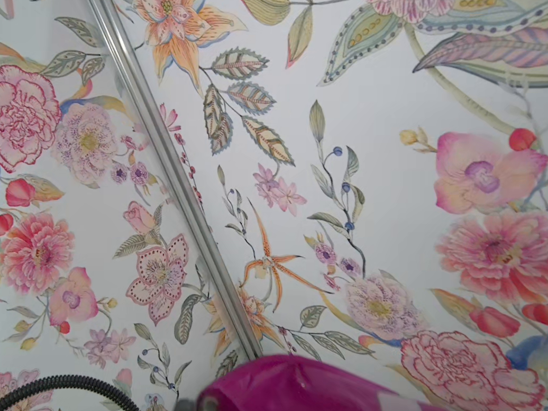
So how far away from us is point (162, 182) in this picture? Report lengths in cm. Digits only.
70.0

How distant is point (164, 53) from point (462, 275)? Report lengths in cm. Digits only.
51.5

Which is the more faraway one, point (292, 199) or point (439, 40)?
point (292, 199)

